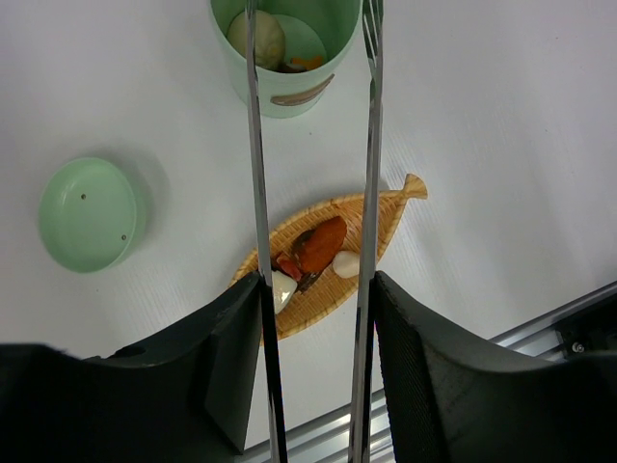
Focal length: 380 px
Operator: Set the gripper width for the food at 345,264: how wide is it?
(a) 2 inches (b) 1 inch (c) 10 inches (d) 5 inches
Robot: (b) 1 inch
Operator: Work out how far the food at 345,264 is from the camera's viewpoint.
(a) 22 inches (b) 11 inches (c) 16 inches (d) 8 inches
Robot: (c) 16 inches
